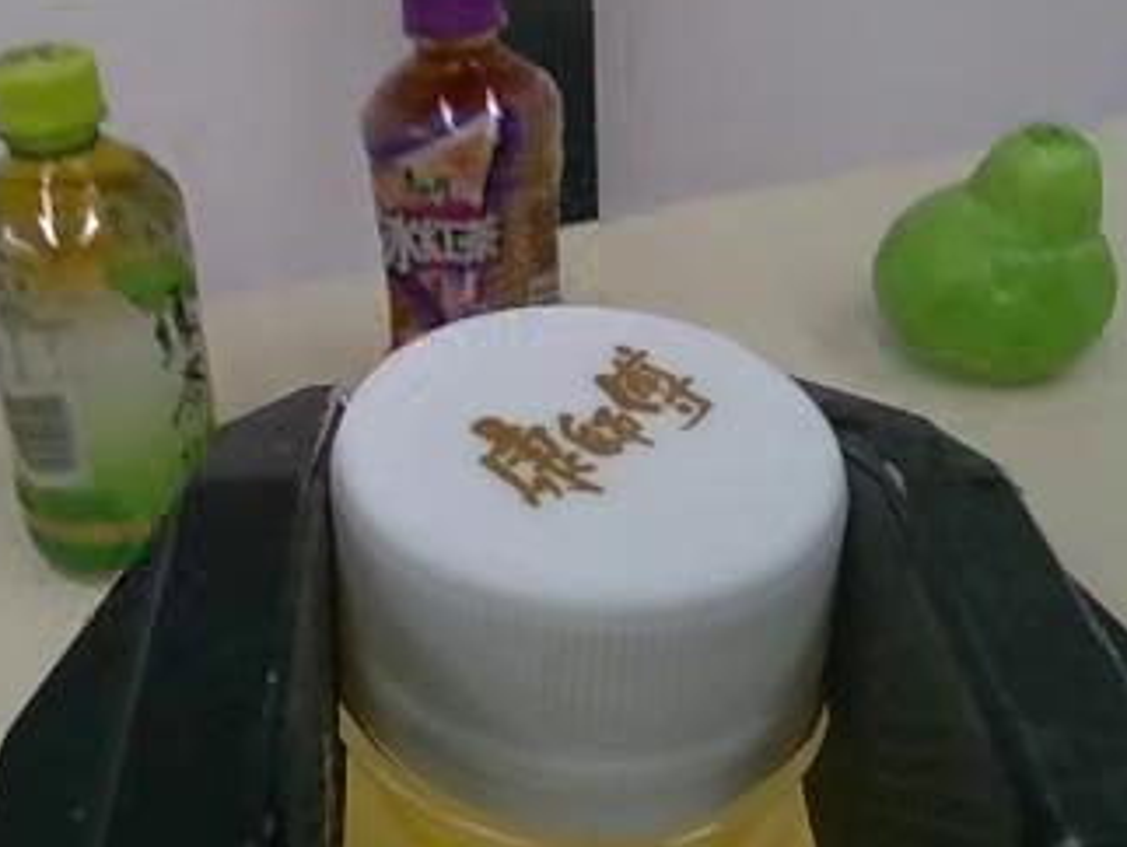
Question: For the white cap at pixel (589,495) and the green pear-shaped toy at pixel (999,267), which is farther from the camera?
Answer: It's the green pear-shaped toy.

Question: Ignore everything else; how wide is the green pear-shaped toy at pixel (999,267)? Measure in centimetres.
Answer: Just about 8.0 cm.

